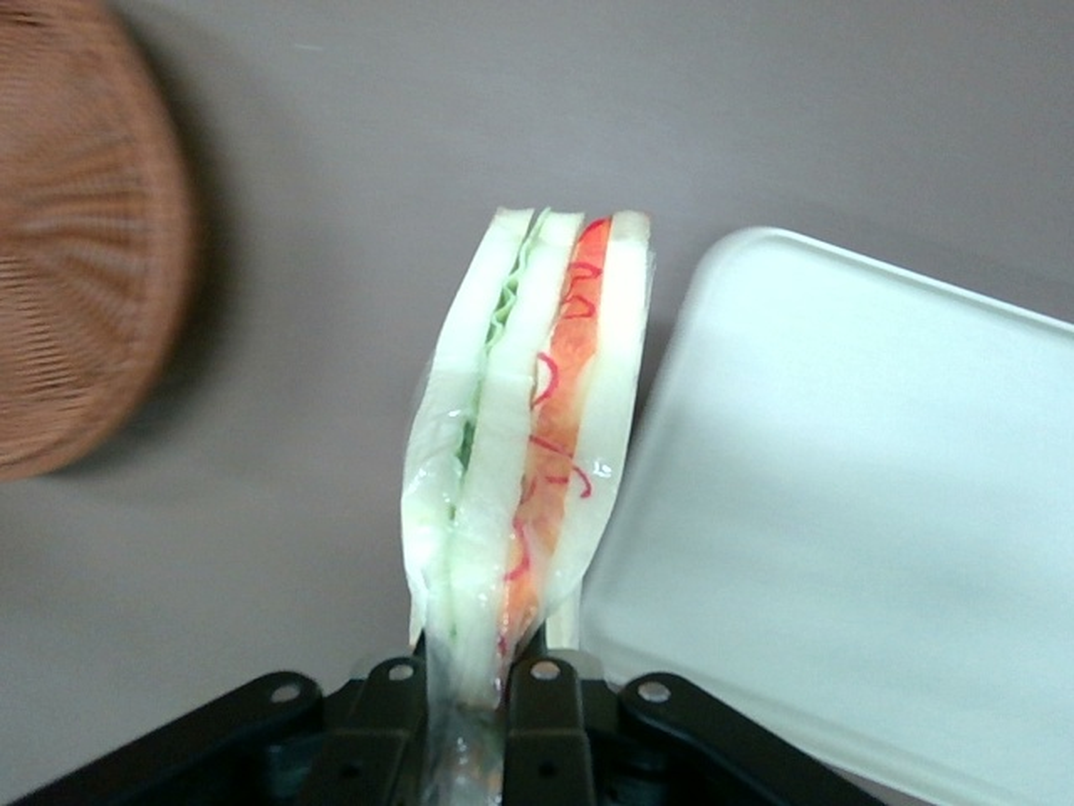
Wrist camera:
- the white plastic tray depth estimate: 34.8 centimetres
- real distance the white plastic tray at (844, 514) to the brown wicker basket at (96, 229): 44.8 centimetres
